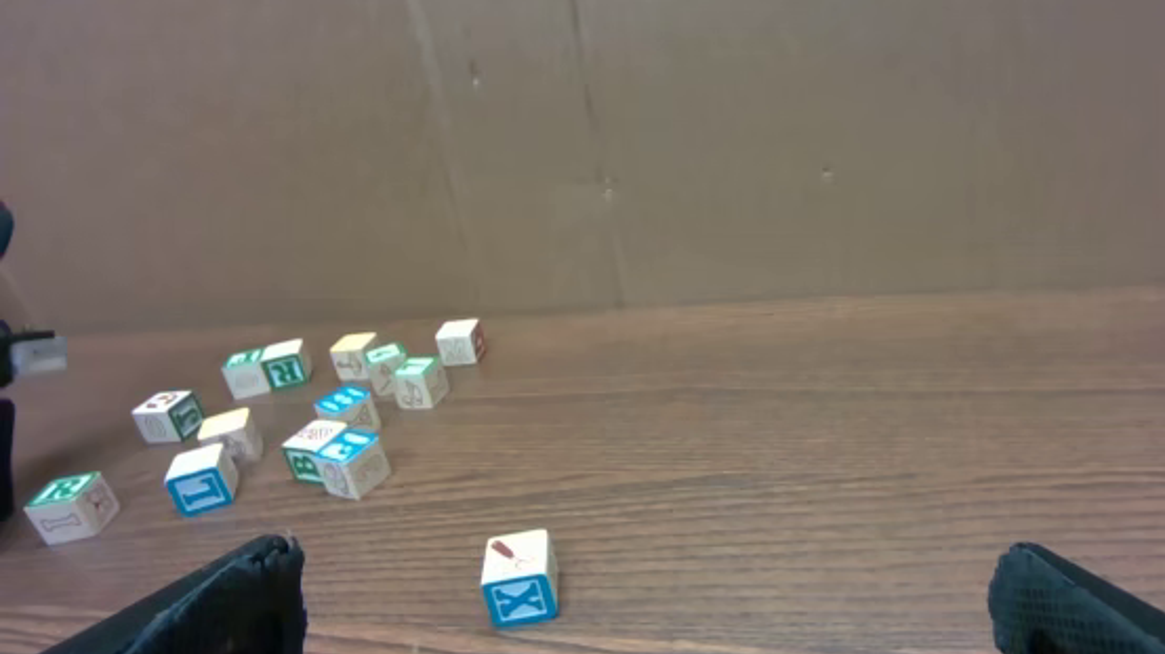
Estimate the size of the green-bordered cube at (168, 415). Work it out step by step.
Real span ≈ 4.1 cm
Edge pixels: (157, 393), (181, 440)
Apparent span = √((181 - 157)² + (440 - 393)²) = 53 px
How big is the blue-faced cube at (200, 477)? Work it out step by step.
Real span ≈ 4.1 cm
Edge pixels: (191, 450), (211, 510)
Apparent span = √((211 - 191)² + (510 - 450)²) = 63 px
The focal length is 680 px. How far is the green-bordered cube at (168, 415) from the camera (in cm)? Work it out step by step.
Depth = focal length × real span / apparent span = 680 × 4.1 / 53 = 52.6 cm
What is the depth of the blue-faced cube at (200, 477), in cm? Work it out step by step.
Depth = focal length × real span / apparent span = 680 × 4.1 / 63 = 44.3 cm
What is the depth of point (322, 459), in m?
0.427
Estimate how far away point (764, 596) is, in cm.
32.1
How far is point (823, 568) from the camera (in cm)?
33.1
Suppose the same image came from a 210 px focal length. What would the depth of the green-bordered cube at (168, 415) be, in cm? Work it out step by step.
Depth = focal length × real span / apparent span = 210 × 4.1 / 53 = 16.2 cm
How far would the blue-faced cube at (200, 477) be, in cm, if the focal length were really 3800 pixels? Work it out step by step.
Depth = focal length × real span / apparent span = 3800 × 4.1 / 63 = 247.3 cm
